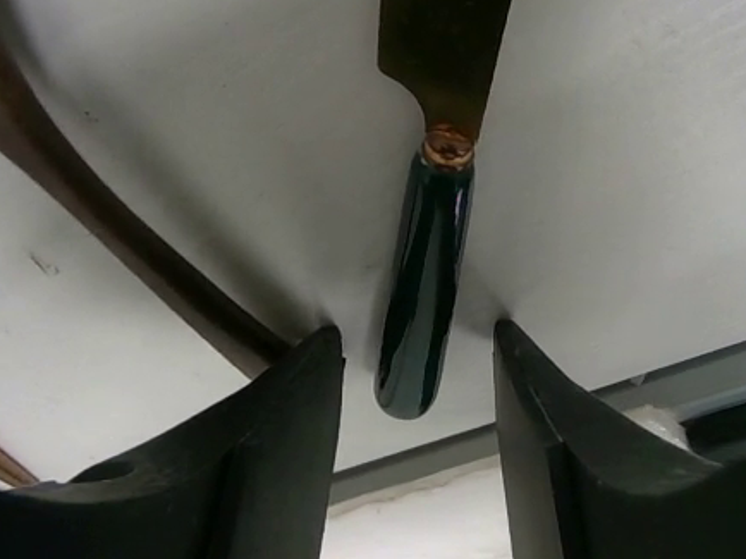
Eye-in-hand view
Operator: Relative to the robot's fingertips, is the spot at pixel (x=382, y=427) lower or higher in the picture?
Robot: lower
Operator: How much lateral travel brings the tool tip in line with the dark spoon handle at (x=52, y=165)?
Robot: 2.0 in to the left
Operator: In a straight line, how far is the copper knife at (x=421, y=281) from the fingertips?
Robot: about 1.1 in
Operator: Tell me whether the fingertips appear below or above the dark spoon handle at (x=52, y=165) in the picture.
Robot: below
